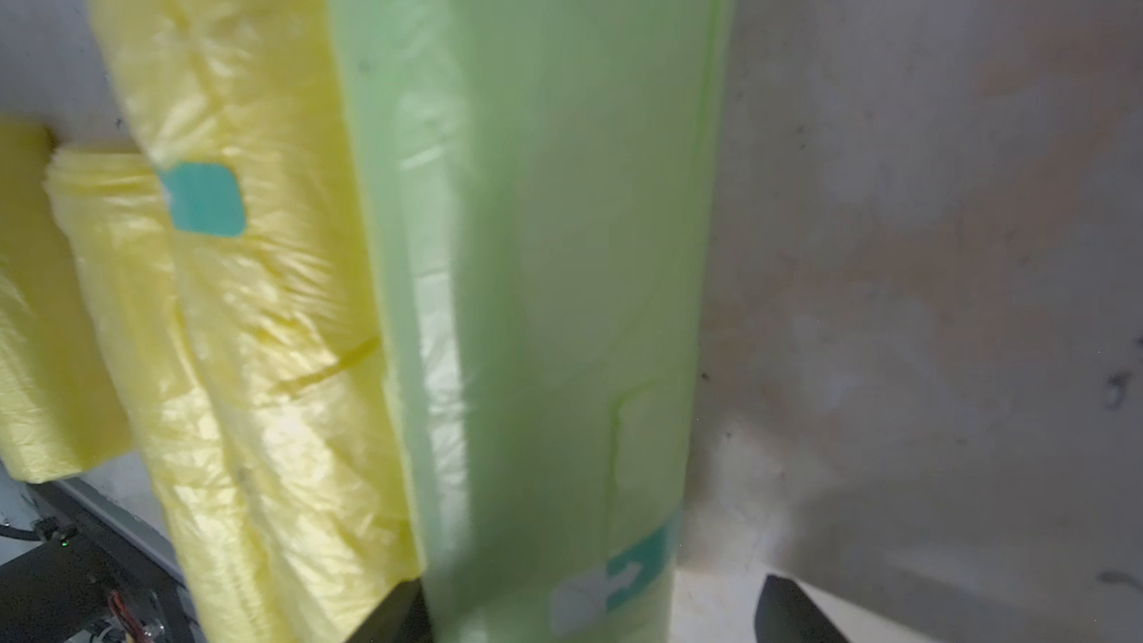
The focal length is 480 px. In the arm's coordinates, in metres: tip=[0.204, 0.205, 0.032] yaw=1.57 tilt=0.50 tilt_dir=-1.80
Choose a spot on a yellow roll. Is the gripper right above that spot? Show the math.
Yellow roll: pixel (207, 9)
Spot straight below the gripper: (602, 592)
Offset right in the image ≈ -0.043 m
Offset up in the image ≈ 0.093 m
Image right, in the arm's axes = (cos(yaw), sin(yaw)) = (cos(1.57), sin(1.57)) = (0.001, 1.000)
Image up, in the arm's axes = (-sin(yaw), cos(yaw)) = (-1.000, 0.001)
Move = offset right × image right + offset up × image up = -0.043 × (0.001, 1.000) + 0.093 × (-1.000, 0.001) = (-0.093, -0.043) m
Goal = tip + move = (0.204, 0.205) + (-0.093, -0.043) = (0.111, 0.162) m
Length of the move = √((-0.093)² + (-0.043)²) = 0.102 m
Lined up (within 0.02 m)? 0.102 ≥ 0.02, so no
